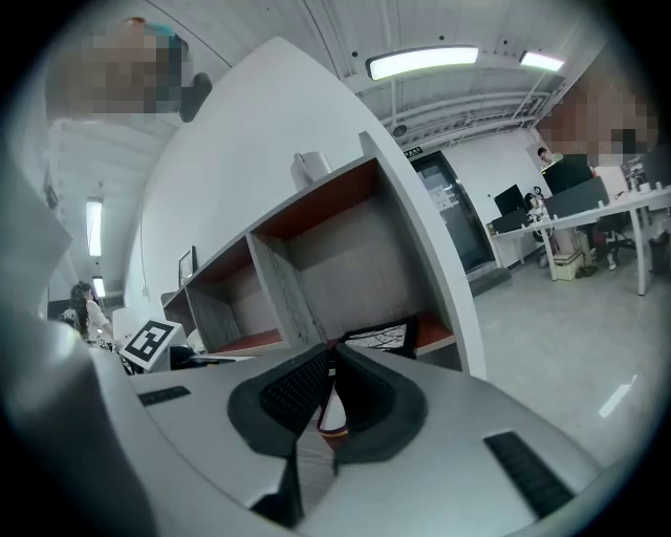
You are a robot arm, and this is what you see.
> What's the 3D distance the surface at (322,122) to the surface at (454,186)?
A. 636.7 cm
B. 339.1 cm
B
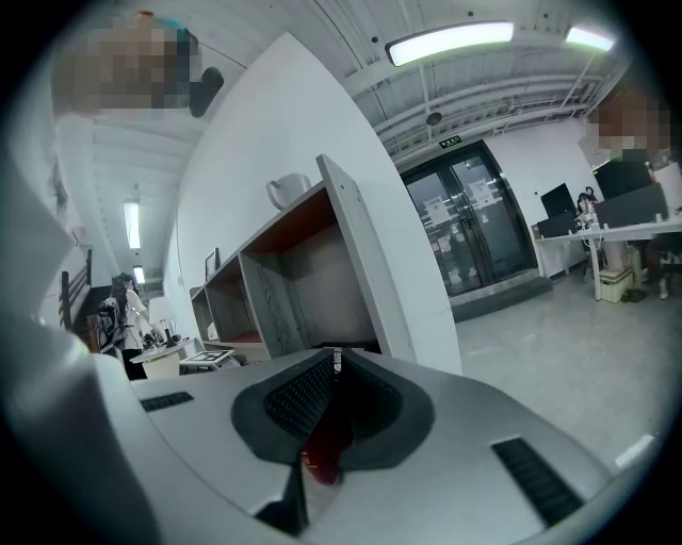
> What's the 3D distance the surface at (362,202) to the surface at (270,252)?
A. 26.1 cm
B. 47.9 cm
A
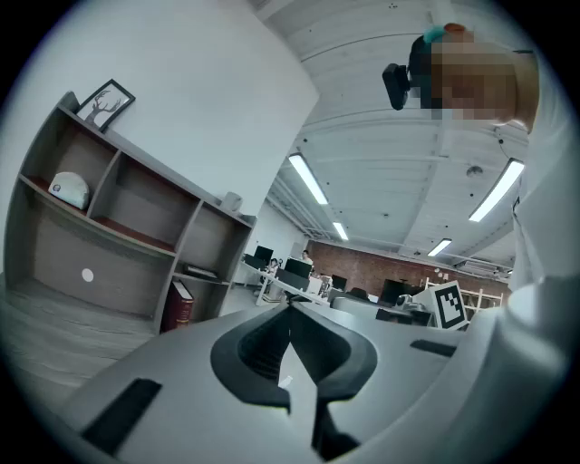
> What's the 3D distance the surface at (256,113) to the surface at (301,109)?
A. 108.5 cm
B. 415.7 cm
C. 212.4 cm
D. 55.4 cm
D
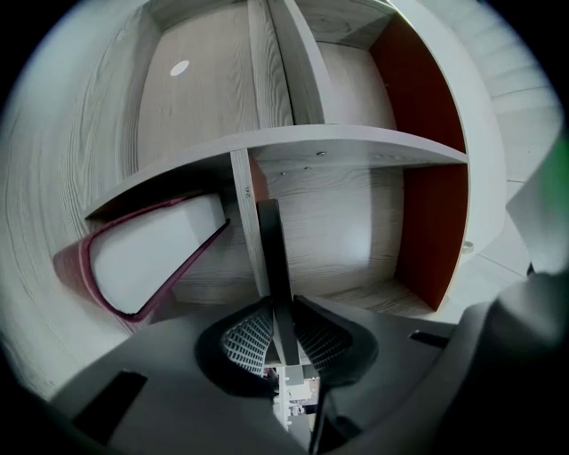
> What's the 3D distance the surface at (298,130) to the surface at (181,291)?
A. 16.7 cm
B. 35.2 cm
B
